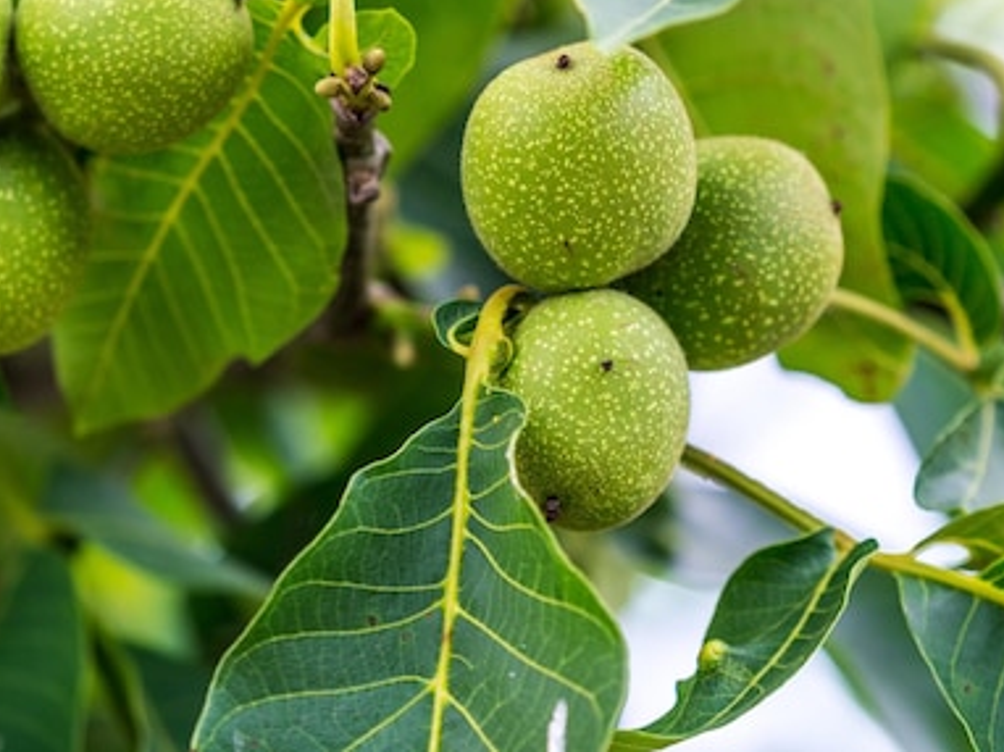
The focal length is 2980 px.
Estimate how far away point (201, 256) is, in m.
0.568
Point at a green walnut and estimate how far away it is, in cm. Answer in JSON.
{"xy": [579, 166], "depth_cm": 48.9}
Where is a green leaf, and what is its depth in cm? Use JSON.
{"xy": [826, 124], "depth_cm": 61.2}
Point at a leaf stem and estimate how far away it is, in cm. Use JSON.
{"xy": [908, 327], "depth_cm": 59.2}
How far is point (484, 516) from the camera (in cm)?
48.2
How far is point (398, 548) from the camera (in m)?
0.487
